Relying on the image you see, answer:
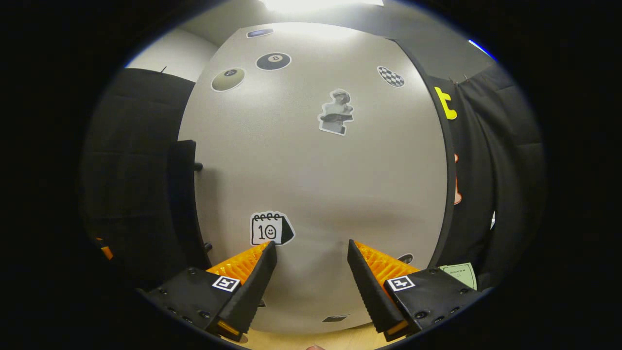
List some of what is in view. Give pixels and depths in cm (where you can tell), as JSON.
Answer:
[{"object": "door", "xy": [316, 165], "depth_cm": 14.5}, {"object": "handle", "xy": [182, 204]}]

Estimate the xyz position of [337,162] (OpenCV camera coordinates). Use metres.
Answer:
(0.025, -0.018, 0.148)

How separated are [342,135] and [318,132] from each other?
0.99 inches

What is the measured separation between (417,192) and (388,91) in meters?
0.163

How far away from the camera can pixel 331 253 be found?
0.143 meters

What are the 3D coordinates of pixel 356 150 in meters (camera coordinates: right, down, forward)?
(0.046, -0.033, 0.152)

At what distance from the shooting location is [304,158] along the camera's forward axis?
14.4cm

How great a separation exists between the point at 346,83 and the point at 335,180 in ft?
0.451

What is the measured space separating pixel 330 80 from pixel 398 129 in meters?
0.109

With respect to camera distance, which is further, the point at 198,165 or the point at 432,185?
the point at 432,185

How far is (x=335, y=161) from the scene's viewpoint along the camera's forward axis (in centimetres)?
14.8

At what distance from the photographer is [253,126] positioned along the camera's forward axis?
13.7cm

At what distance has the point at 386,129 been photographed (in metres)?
0.161

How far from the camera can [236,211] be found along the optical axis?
0.130m

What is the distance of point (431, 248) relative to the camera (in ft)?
0.548

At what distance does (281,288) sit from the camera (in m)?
0.132
